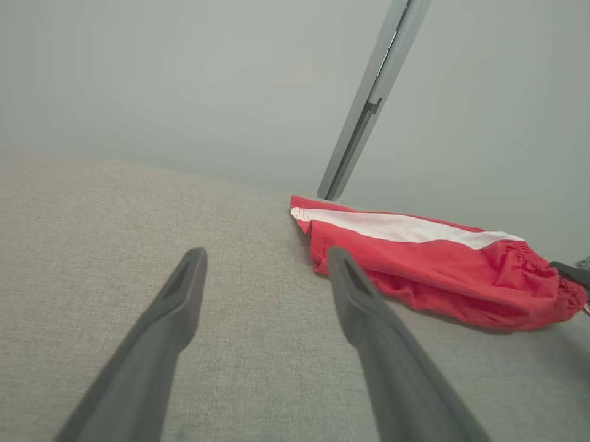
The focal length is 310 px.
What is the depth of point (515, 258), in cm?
35.2
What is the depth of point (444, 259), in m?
0.355
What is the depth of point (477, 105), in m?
0.672
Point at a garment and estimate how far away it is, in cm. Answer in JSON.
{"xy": [464, 259], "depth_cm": 35.9}
